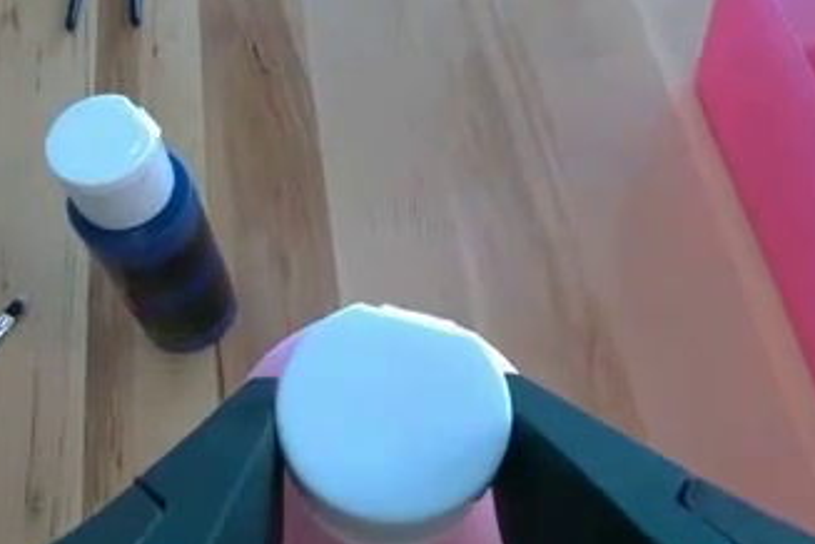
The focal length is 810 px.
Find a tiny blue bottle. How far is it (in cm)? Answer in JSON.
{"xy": [135, 208], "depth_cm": 19.8}
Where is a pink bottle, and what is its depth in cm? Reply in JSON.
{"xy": [395, 415], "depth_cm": 9.0}
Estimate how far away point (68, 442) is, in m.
0.261
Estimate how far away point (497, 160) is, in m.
0.299
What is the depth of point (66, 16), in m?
0.345
